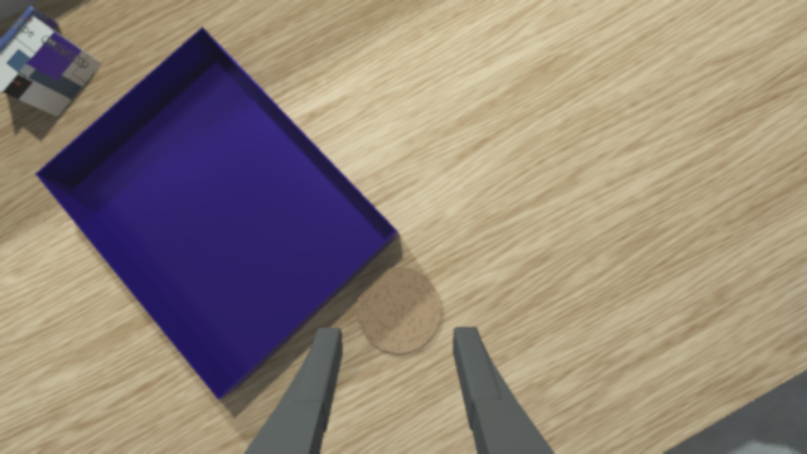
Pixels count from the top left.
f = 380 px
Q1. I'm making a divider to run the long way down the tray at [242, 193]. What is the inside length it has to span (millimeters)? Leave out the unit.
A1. 334

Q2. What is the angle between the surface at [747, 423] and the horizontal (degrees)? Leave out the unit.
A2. 90

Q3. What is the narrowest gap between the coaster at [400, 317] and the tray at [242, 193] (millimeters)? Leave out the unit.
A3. 13

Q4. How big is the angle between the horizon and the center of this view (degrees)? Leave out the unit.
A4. 82

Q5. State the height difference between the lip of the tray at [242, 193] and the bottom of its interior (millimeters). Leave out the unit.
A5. 42

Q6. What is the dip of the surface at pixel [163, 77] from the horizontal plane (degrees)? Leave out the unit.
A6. 90

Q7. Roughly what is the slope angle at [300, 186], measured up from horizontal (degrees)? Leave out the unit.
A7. 0

